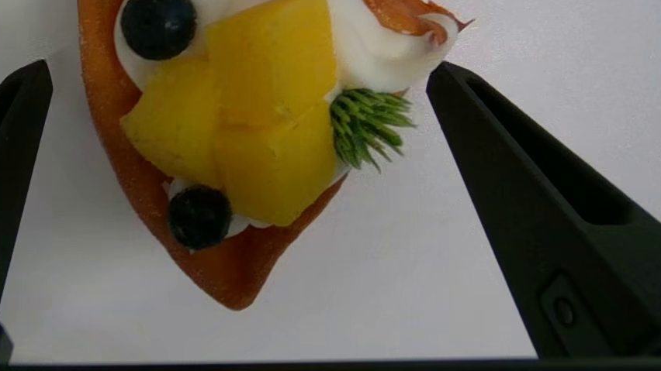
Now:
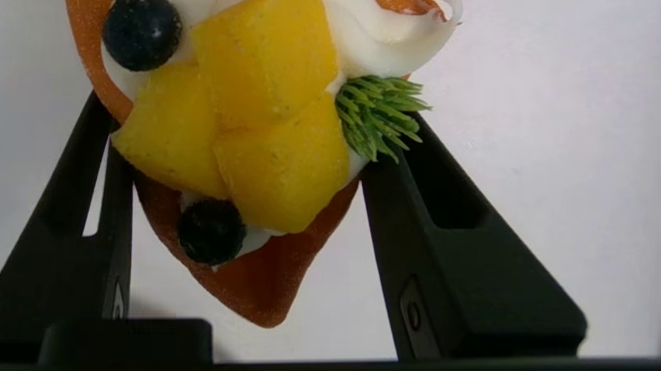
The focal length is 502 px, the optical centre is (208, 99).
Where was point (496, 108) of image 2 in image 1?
hidden
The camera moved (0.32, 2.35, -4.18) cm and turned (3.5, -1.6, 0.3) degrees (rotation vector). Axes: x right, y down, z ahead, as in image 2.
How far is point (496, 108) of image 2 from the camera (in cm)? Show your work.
In image 1: hidden, so can't triangulate
Estimated depth ≈ 18.3 cm
